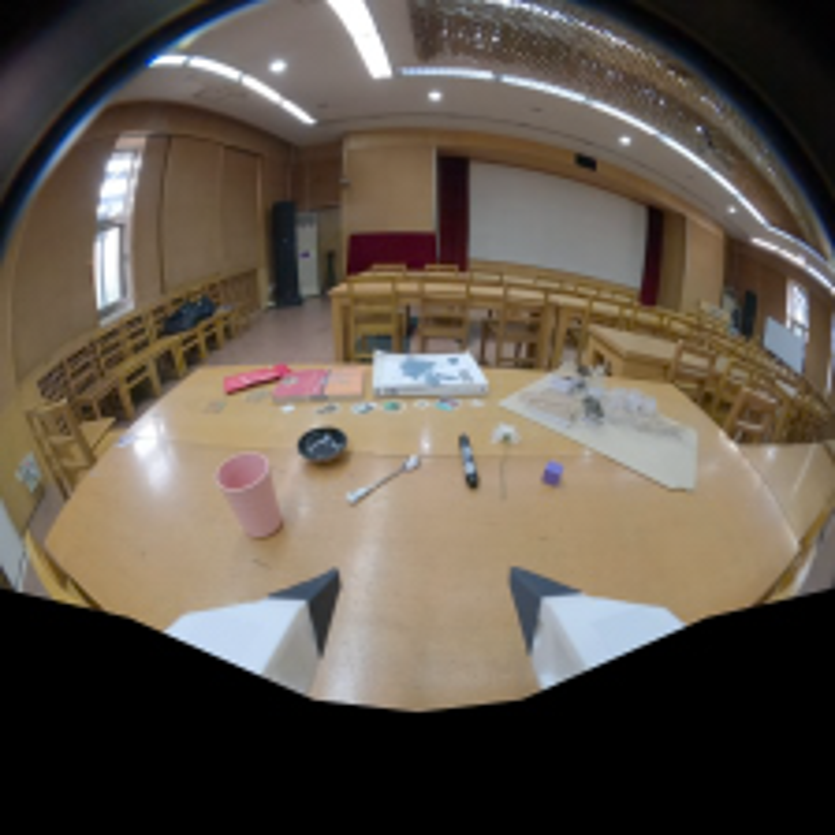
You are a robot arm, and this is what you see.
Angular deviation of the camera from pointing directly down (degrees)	59
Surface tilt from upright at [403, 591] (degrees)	90
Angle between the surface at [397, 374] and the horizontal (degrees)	2
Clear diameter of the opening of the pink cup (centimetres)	7.2
